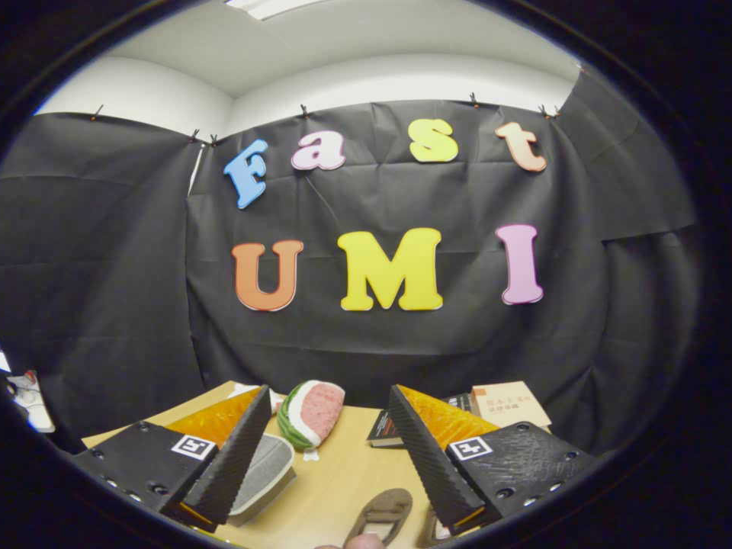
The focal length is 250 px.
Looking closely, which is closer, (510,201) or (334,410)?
(334,410)

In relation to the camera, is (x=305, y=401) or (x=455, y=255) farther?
(x=455, y=255)

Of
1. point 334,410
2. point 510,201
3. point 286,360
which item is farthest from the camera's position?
point 286,360

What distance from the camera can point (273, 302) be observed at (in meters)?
0.92

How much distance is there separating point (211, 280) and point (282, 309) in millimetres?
406

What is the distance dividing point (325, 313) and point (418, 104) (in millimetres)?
1113

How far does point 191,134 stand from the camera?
0.99 meters

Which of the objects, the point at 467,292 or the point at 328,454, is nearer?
the point at 328,454

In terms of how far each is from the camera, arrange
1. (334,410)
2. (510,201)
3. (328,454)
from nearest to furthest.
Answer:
(328,454) < (334,410) < (510,201)

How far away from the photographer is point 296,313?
897mm

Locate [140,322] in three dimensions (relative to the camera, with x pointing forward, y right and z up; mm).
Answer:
(708, -975, -238)

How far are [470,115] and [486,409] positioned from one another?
1.22 metres

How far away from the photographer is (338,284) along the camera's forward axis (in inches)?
34.61

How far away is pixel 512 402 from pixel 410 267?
594 millimetres

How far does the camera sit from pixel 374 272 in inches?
33.67

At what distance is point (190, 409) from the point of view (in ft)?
1.81

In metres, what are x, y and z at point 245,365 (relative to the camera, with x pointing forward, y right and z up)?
(0.909, -0.514, -0.458)

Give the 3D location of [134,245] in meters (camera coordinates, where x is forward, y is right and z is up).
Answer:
(0.724, -1.034, 0.159)

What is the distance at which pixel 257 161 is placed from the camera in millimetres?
995

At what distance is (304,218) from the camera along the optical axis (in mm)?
928

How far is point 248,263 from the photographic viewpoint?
959 mm

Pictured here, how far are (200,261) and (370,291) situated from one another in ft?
2.68

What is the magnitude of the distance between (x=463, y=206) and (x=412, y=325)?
0.51 metres
